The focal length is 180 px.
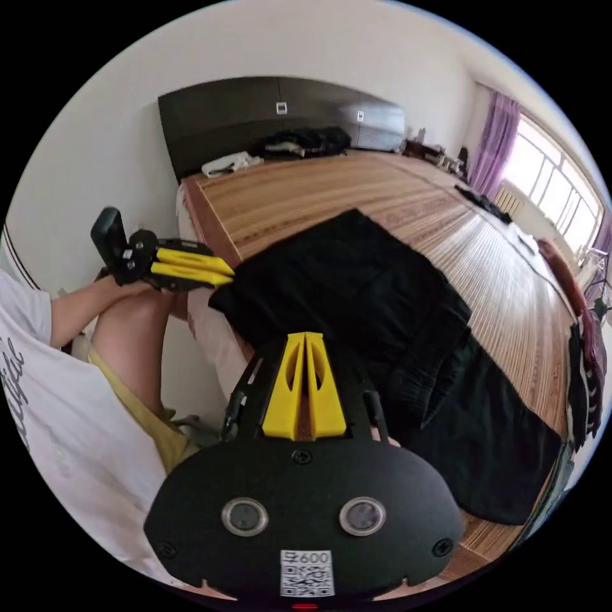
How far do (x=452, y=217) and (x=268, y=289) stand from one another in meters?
0.96

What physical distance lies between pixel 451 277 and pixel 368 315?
33.6 cm

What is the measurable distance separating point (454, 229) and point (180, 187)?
1.57m

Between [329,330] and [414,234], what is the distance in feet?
1.61

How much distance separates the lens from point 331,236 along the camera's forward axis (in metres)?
0.45

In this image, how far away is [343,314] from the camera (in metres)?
0.33

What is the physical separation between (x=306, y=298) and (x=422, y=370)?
25.8cm

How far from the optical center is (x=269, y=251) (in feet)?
1.36

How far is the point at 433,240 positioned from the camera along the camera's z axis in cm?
50.8

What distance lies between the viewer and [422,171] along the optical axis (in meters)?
1.08

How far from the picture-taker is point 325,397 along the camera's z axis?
0.230ft

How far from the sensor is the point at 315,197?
24.19 inches

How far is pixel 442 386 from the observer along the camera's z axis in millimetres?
257

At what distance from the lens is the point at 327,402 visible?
68 millimetres

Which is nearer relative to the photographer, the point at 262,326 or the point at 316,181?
the point at 262,326

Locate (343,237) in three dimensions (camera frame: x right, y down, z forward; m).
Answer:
(0.100, -0.208, 0.452)

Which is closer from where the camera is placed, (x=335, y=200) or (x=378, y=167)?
(x=335, y=200)

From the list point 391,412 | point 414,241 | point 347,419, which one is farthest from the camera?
point 414,241

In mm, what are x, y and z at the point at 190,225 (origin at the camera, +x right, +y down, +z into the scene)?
(-429, -329, 537)

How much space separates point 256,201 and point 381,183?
66.4 centimetres

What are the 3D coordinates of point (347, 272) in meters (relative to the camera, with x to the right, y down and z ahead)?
(0.092, -0.095, 0.389)

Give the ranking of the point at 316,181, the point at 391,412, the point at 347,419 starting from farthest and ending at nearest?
the point at 316,181
the point at 391,412
the point at 347,419

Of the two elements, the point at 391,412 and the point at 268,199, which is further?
the point at 268,199
